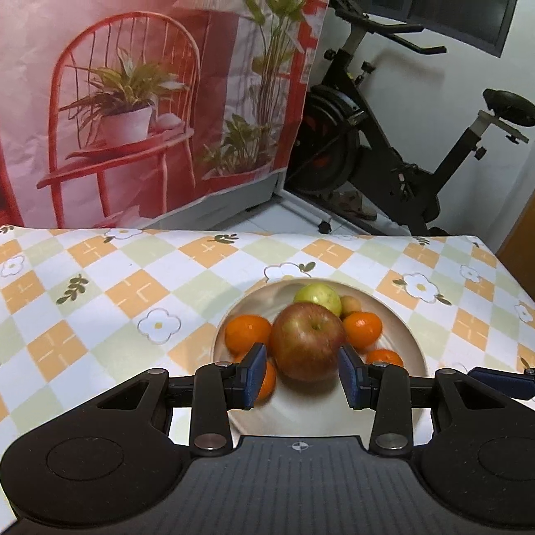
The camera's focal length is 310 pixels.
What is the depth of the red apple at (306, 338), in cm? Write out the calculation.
Real size ≈ 6.2 cm
Endpoints: (295, 379), (317, 304)
Apparent size = sqrt((317 - 295)^2 + (379 - 304)^2) = 78 px
Distance from the camera = focal length * real size / apparent size = 310 * 6.2 / 78 = 24.6 cm
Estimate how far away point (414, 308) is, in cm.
36.6
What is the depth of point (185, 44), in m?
0.56
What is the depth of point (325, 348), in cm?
22.8
